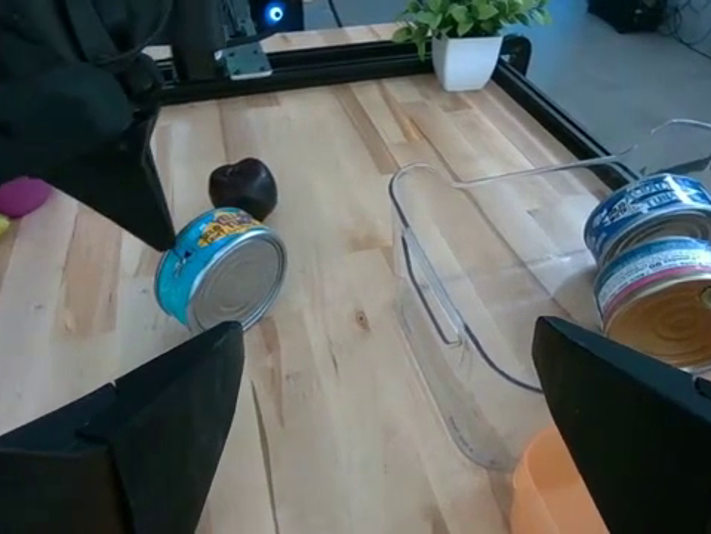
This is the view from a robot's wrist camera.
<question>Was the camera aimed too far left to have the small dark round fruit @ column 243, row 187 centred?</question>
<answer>no</answer>
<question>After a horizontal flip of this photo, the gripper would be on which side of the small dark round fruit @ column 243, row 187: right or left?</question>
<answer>left</answer>
